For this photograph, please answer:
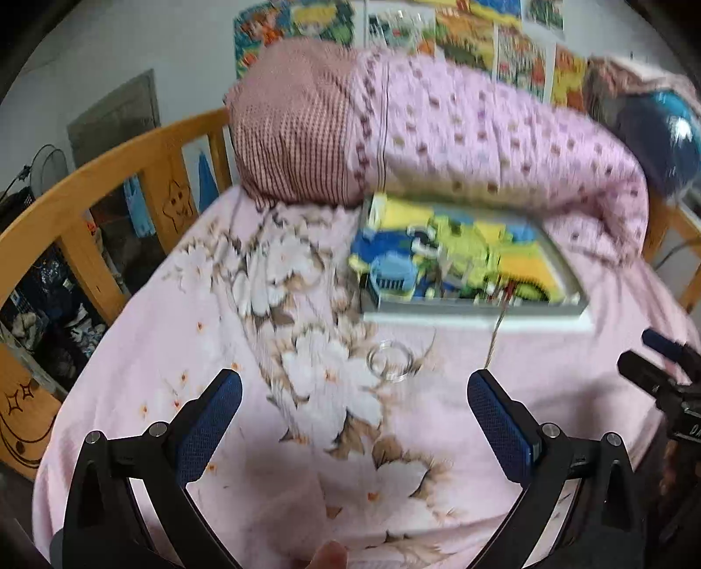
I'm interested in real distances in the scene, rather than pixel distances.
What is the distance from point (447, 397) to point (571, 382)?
0.169 metres

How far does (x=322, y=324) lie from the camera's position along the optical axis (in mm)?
299

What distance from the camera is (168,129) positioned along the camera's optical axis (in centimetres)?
31.3

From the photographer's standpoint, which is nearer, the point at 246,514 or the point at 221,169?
the point at 246,514

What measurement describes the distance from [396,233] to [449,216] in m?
0.119

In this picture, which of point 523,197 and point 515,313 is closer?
point 515,313

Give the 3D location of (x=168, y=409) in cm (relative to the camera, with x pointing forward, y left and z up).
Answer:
(20.7, 18.4, -11.4)

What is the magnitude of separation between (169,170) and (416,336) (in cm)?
47.4

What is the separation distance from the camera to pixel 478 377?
9.8 cm

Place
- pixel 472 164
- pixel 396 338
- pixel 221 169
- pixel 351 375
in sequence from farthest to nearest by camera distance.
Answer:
1. pixel 221 169
2. pixel 472 164
3. pixel 396 338
4. pixel 351 375

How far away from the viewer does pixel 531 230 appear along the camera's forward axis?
437 millimetres

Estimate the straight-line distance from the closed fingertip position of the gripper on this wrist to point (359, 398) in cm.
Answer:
12.3

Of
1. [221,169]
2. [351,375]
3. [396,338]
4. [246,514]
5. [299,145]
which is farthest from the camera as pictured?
[221,169]

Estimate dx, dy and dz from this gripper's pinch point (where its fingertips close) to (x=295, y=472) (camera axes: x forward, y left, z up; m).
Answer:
(0.049, 0.045, -0.107)

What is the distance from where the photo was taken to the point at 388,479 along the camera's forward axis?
178 millimetres

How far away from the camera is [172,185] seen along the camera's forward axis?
0.371 meters

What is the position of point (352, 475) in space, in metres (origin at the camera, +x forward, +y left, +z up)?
(0.182, 0.000, -0.145)

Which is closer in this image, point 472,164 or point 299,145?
point 472,164

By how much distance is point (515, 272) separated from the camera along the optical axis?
365 mm

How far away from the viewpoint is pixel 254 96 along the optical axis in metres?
0.385

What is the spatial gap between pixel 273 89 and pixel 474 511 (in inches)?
25.72

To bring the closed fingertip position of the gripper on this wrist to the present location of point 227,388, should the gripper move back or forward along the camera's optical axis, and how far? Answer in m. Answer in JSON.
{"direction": "back", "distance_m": 0.038}

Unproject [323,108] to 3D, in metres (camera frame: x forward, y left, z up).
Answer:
(0.372, 0.048, 0.314)

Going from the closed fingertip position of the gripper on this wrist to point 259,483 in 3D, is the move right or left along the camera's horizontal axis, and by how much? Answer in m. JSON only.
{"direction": "left", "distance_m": 0.076}

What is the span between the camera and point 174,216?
0.393m

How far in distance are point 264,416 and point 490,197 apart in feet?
1.519

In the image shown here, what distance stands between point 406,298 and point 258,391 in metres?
0.197
